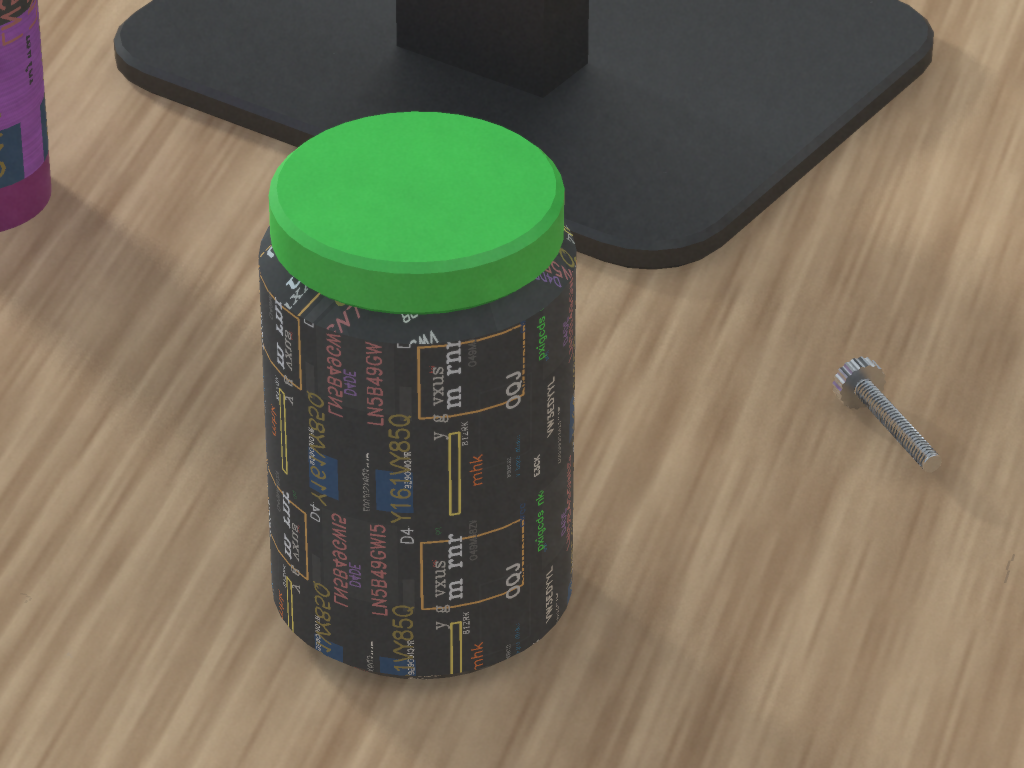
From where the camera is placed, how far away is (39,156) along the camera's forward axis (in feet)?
3.99

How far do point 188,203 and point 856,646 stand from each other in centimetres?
27.9

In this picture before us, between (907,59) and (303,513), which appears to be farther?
(907,59)

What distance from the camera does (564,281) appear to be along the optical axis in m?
1.00

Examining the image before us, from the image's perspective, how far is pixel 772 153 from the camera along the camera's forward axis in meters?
1.23

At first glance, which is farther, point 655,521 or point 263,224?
point 263,224

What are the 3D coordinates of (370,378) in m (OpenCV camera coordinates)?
(-0.034, -0.001, 0.988)

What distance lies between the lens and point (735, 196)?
121.4 cm

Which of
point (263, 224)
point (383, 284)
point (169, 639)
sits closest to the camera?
point (383, 284)

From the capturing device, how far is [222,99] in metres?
1.26

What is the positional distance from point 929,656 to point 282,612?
16.6 cm

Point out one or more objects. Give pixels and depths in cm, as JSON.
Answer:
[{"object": "jar", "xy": [419, 393], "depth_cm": 98.8}]

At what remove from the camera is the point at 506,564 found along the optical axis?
1.03 metres

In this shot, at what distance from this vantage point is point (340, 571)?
1.03 m

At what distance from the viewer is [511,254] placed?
97.9cm

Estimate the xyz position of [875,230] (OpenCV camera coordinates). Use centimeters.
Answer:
(10.7, -4.5, 121.7)

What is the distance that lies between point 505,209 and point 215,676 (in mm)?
149

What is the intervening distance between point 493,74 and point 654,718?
11.65 inches
